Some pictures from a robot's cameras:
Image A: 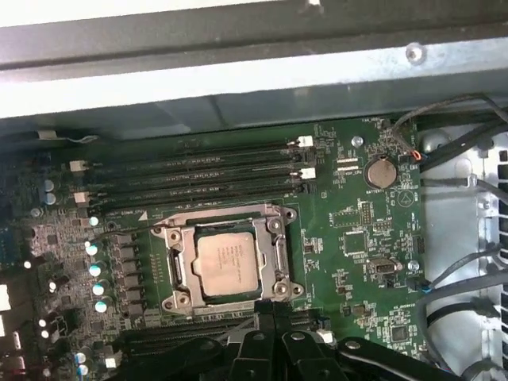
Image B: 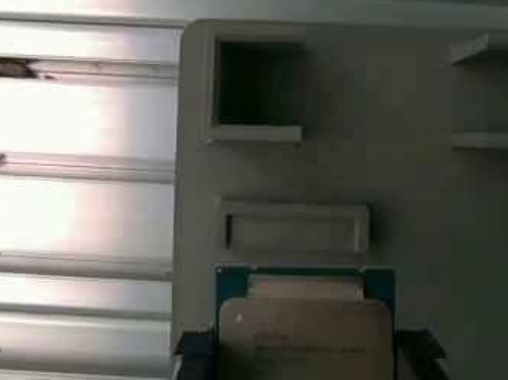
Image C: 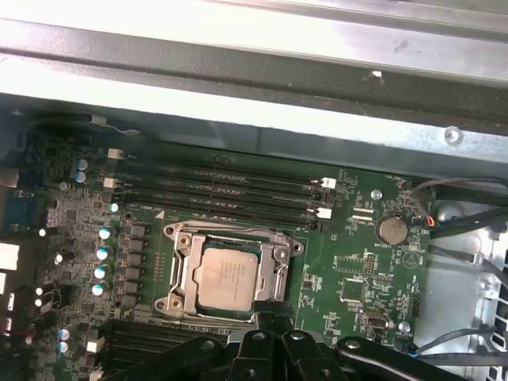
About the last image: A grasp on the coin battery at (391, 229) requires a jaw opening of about 22 mm.
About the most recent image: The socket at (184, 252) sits 231 mm from the camera.
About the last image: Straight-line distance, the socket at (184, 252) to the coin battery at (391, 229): 152 mm.
